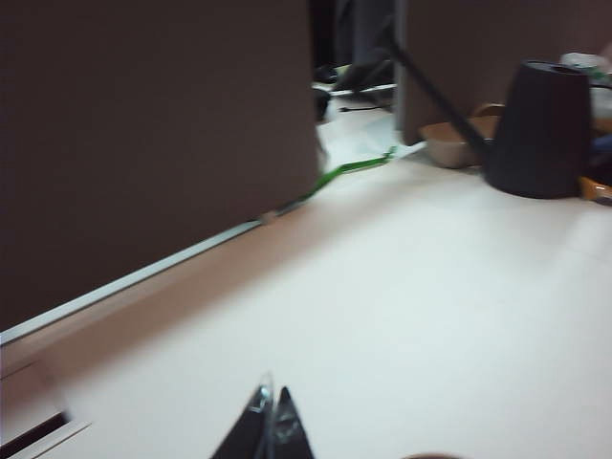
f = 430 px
1. What is the depth value of the shallow bowl in centimeters?
70.4 centimetres
2. Give me a length estimate for the dark tapered container. (in centimeters)
18.2 centimetres
3. What depth does the camera see the dark tapered container at in centimeters?
58.9 centimetres
